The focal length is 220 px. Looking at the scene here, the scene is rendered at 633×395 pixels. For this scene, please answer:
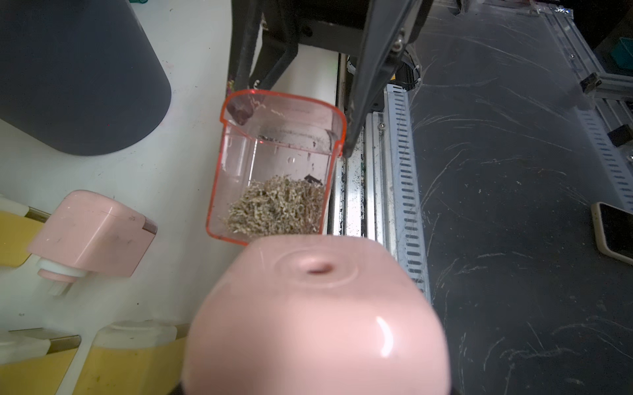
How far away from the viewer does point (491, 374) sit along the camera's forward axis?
247 millimetres

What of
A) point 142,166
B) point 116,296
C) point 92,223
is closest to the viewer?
point 92,223

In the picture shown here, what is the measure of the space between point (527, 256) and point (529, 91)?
1.108 feet

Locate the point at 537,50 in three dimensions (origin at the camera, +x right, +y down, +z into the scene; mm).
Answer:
(505, -314, 503)

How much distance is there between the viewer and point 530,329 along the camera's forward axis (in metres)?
0.269

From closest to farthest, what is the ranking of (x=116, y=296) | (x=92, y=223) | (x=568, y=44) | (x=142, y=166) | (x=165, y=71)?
(x=92, y=223) < (x=116, y=296) < (x=142, y=166) < (x=165, y=71) < (x=568, y=44)

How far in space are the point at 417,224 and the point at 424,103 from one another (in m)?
0.226

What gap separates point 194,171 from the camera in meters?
0.319

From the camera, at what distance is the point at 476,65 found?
0.463 m

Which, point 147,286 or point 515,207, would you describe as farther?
point 515,207

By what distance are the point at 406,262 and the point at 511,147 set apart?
0.287 metres

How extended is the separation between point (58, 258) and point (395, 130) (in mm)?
434

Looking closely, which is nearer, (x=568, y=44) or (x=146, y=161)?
(x=146, y=161)

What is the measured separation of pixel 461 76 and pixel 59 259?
2.101 ft

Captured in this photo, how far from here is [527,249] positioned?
0.310m

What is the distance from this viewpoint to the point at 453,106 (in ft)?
1.348

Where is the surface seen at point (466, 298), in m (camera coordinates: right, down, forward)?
(0.189, 0.120, 0.278)

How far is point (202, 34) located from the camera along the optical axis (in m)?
0.436

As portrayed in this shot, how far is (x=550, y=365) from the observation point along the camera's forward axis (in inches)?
10.06

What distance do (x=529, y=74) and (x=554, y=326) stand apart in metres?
0.465

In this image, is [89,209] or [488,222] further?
[488,222]

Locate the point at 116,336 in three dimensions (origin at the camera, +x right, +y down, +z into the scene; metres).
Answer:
(-0.153, 0.100, 0.169)

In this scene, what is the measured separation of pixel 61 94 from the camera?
23.2cm
